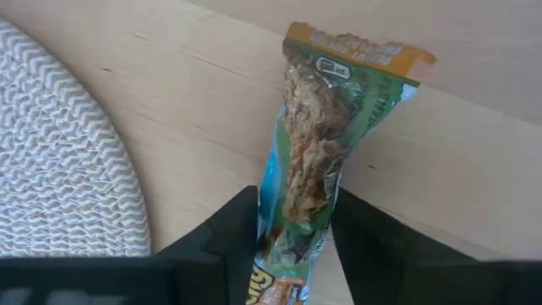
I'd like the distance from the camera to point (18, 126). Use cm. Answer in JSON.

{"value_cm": 11.2}

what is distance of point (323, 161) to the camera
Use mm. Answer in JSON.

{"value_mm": 80}

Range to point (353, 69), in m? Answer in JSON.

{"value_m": 0.075}

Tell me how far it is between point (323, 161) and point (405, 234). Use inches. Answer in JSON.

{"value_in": 1.1}

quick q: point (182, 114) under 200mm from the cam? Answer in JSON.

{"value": true}

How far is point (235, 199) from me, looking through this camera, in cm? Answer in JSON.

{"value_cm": 8.8}

